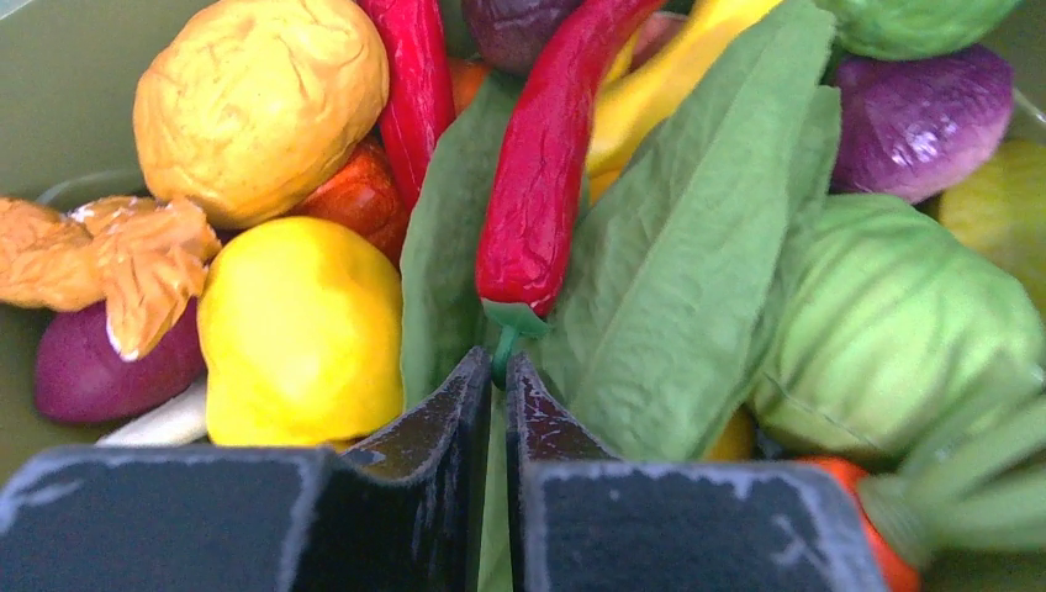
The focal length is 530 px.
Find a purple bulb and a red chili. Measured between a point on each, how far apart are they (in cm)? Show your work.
Purple bulb: pixel (918, 111), depth ~ 18.6 cm
Red chili: pixel (537, 173), depth ~ 14.1 cm
Difference across the image ~ 14.0 cm
Depth difference = 18.6 - 14.1 = 4.5 cm
Straight-line distance = sqrt(difference across the image**2 + depth difference**2) = sqrt(14.0**2 + 4.5**2) = 14.7 cm
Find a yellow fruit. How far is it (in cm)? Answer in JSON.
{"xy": [302, 326], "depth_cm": 14.9}
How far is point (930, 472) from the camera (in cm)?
13.0
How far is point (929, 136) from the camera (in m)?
0.185
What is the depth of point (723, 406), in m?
0.138
